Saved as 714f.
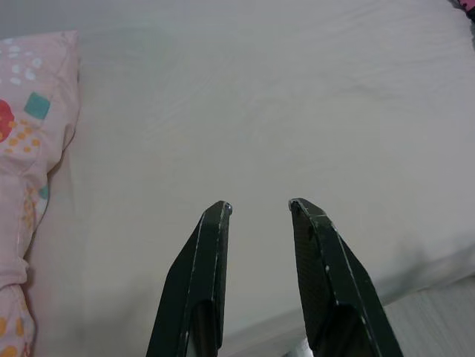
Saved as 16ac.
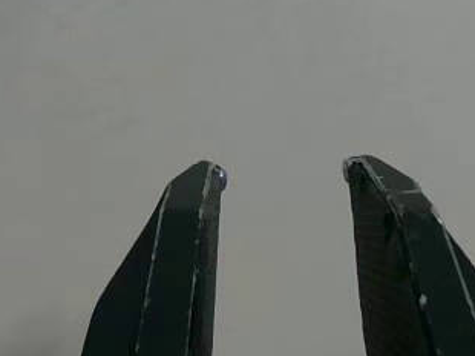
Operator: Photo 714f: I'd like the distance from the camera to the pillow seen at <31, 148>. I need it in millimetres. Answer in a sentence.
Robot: The distance between the lens and the pillow seen at <31, 148> is 382 mm.
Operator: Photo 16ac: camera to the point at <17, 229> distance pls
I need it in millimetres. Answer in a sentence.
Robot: The point at <17, 229> is at a depth of 363 mm.
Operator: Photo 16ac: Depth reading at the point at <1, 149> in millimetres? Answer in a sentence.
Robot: In camera coordinates, the point at <1, 149> has a depth of 386 mm.
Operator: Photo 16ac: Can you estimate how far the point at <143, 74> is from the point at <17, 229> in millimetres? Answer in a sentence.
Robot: The distance of the point at <17, 229> from the point at <143, 74> is about 123 mm.
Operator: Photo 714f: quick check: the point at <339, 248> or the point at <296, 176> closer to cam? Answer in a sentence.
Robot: Looking at the point at <339, 248> and the point at <296, 176>, the camera sits closer to the point at <339, 248>.
